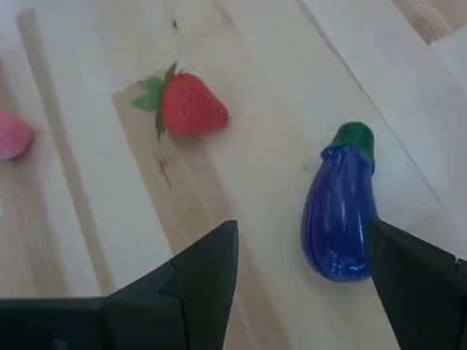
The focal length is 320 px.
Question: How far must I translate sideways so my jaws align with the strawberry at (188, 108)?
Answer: left 5.4 centimetres

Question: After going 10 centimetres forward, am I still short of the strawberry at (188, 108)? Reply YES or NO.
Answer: NO

